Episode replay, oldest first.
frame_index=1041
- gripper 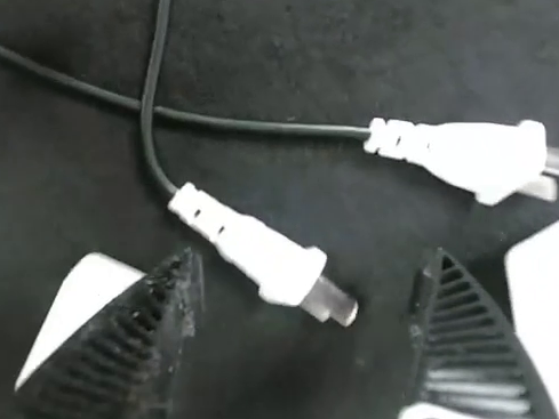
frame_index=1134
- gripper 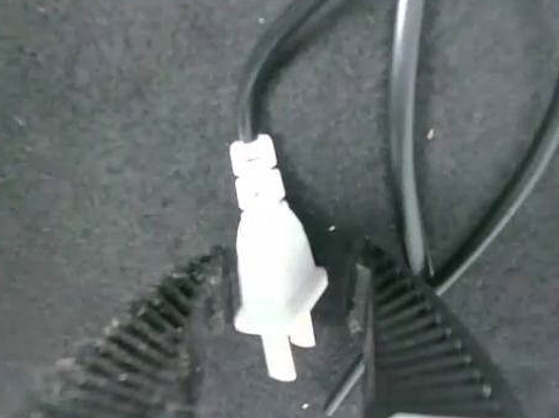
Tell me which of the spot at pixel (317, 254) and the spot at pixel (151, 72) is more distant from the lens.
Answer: the spot at pixel (317, 254)
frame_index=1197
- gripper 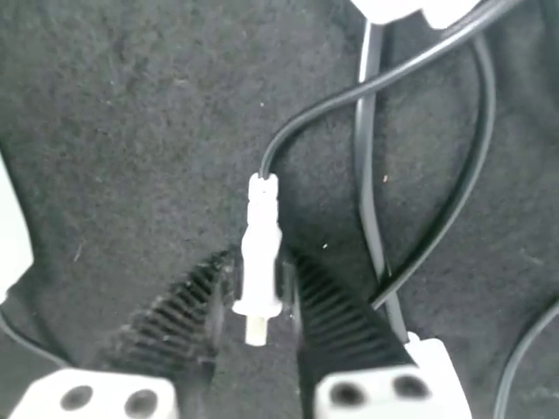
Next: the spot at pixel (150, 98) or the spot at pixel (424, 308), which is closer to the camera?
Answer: The spot at pixel (150, 98) is closest.
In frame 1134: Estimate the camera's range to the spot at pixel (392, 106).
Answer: Maybe 110mm.
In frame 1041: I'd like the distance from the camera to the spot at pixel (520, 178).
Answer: Looks like 136mm.
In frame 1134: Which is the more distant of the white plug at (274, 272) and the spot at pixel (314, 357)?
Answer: It's the spot at pixel (314, 357).
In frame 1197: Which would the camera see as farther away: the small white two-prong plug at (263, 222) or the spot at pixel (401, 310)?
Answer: The spot at pixel (401, 310) is further away.
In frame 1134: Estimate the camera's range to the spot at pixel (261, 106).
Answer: 112mm.
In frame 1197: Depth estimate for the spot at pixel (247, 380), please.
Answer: 164mm, roughly.
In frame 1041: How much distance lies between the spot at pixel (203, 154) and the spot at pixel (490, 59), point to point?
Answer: It's about 81mm.
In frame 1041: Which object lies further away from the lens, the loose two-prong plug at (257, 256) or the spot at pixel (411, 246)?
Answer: Looks like the spot at pixel (411, 246).
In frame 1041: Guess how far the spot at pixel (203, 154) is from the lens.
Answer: Somewhere near 138mm.
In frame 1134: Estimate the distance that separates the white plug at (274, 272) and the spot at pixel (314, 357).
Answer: Just about 43mm.
